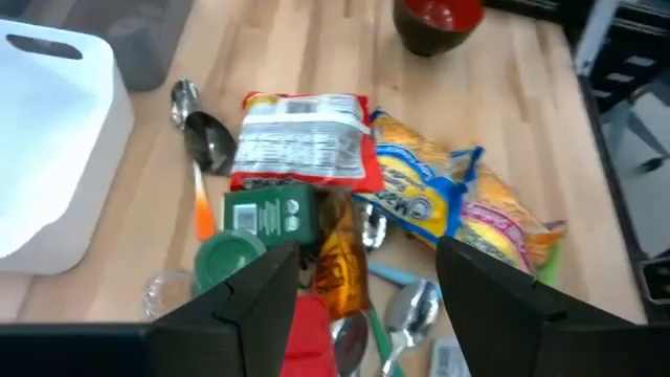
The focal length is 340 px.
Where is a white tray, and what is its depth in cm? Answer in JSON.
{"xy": [66, 108], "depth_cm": 33.8}
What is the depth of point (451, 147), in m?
0.408
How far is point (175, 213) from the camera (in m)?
0.317
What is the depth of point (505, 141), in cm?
42.8
